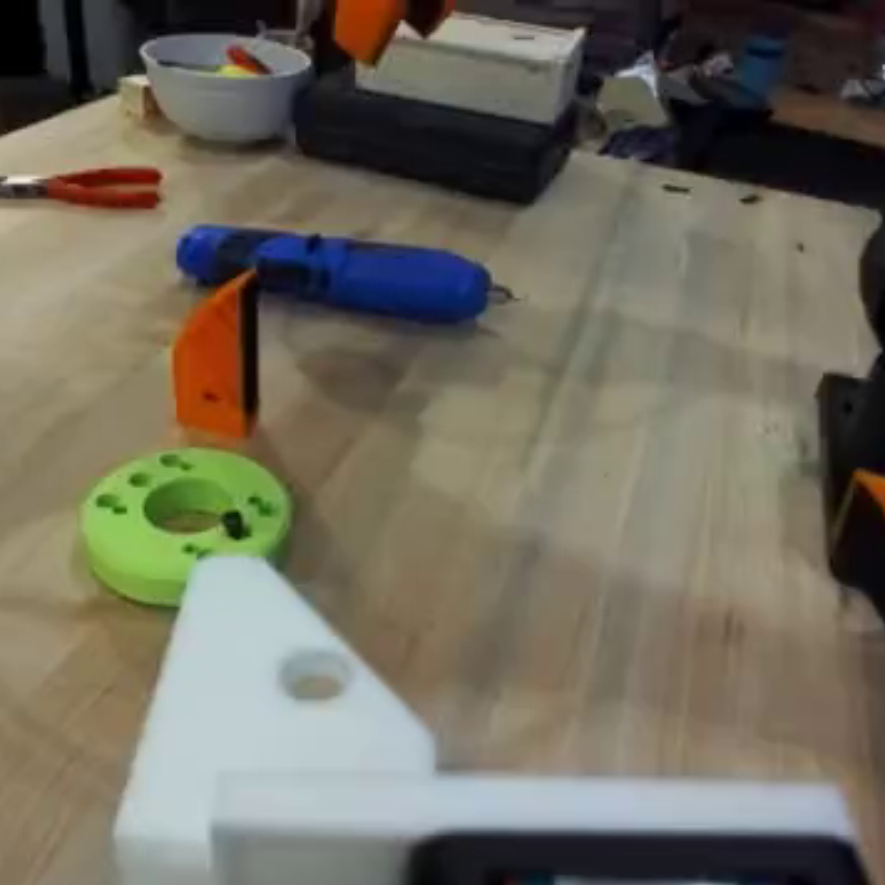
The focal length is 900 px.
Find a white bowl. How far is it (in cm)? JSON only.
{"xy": [232, 110], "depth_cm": 79.9}
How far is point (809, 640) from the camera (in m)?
0.395
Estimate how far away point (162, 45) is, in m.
0.835
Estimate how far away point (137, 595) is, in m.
0.365
